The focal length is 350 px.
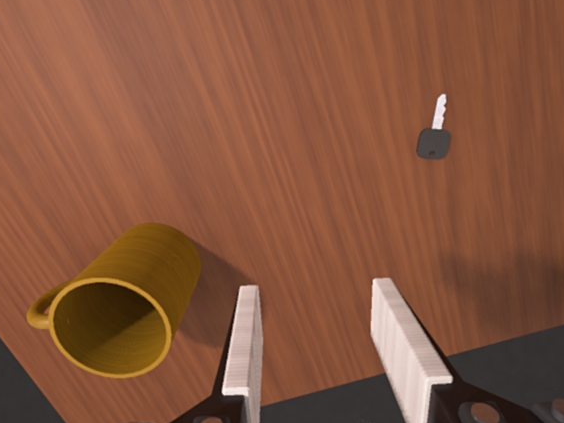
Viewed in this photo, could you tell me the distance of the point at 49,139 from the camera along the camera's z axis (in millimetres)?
273

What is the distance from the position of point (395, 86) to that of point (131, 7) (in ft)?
0.643

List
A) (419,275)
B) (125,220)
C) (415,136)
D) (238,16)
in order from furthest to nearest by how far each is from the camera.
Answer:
(419,275)
(125,220)
(415,136)
(238,16)

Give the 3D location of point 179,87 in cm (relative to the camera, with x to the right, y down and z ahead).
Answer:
(-7.6, -9.2, 26.2)

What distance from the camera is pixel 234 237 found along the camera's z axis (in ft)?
0.991

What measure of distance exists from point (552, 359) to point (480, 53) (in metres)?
1.286

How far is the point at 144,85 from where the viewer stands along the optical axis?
0.261 m

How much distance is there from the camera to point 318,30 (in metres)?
0.250

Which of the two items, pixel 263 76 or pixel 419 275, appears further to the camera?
pixel 419 275

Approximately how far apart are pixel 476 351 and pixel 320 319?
104.0 cm

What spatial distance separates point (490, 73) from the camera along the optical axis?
261 millimetres

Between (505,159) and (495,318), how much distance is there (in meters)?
0.154

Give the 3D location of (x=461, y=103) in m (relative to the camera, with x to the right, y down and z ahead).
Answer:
(0.136, -0.082, 0.268)

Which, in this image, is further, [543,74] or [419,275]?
[419,275]

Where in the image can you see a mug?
(118, 313)

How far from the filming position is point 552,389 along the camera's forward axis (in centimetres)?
117.3

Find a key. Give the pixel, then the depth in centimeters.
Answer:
(434, 135), 27.2 centimeters

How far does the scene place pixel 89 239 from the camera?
0.301 m

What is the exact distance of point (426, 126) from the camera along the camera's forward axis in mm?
273
